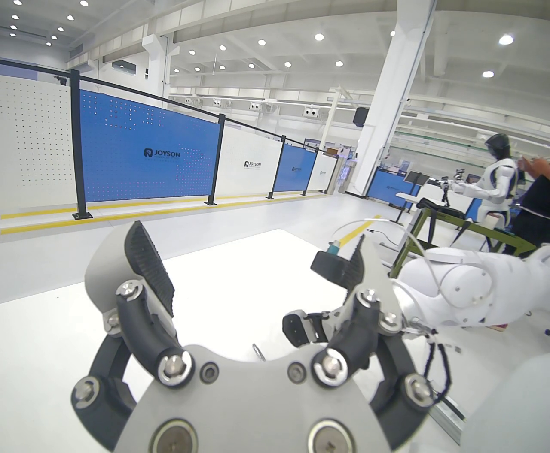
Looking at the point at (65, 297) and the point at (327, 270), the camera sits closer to the point at (327, 270).
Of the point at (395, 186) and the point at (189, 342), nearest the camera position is the point at (189, 342).
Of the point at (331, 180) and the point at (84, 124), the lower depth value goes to the point at (84, 124).
